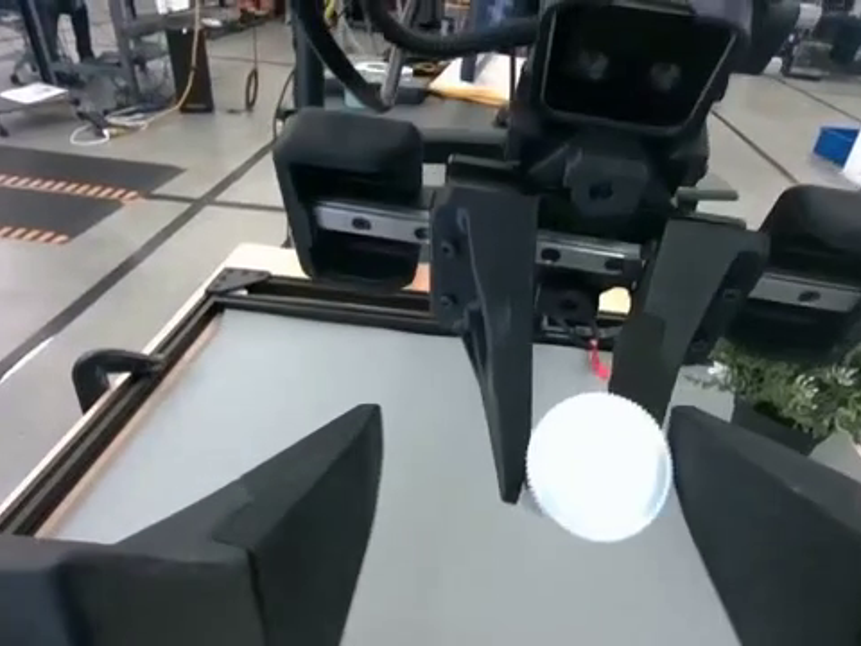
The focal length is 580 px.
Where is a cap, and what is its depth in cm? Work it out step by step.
Location: (594, 469)
Edge pixels: (599, 392), (599, 541)
Span in the image = 541 - 392 = 149 px
Physical span: about 2.6 cm
Distance = focal length * physical span / span in the image = 580 * 2.6 / 149 = 10.1 cm
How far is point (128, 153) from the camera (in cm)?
316.1
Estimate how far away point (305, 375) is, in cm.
60.8
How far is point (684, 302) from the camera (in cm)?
15.8
